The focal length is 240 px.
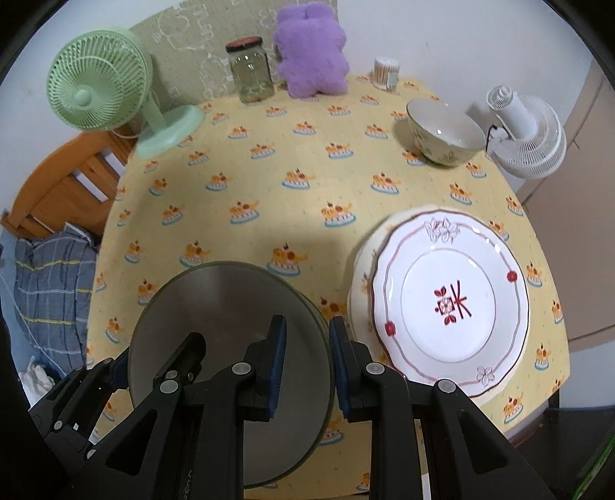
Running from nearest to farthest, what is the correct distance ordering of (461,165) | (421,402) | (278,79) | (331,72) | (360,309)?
(421,402) → (360,309) → (461,165) → (331,72) → (278,79)

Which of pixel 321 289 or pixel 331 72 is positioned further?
pixel 331 72

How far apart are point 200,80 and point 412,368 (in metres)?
0.639

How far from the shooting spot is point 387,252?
195 mm

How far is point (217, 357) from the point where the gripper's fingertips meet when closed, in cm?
6.7

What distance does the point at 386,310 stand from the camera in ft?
0.587

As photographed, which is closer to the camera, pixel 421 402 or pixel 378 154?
pixel 421 402

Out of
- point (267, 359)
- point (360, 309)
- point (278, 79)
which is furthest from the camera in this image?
point (278, 79)

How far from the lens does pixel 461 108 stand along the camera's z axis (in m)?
0.507

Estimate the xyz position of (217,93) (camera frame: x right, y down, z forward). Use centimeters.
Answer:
(-21.0, -40.6, 42.8)

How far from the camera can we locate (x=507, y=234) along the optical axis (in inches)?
9.60

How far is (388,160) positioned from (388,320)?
23.8cm

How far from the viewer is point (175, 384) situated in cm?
6.7

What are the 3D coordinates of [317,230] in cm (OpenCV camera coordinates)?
(1.4, -3.7, 26.7)

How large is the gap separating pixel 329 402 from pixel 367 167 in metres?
0.295

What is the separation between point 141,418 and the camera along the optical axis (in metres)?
0.048

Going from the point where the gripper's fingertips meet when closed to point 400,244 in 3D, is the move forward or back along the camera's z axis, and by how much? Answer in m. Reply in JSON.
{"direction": "forward", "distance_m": 0.070}

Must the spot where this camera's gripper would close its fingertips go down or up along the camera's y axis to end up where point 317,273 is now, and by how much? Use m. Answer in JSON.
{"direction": "up", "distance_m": 0.026}

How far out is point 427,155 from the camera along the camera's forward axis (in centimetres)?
27.6

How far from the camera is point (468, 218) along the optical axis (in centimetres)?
20.0

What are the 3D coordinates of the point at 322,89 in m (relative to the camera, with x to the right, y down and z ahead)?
(0.033, -0.341, 0.373)

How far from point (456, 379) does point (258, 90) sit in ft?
1.786

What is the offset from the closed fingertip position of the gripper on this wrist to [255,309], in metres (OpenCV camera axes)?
(-0.030, -0.010, 0.005)

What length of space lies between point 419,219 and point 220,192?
25.3cm

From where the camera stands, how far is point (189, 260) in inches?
10.50

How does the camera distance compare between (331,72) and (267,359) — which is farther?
(331,72)

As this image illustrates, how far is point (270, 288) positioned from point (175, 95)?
578mm
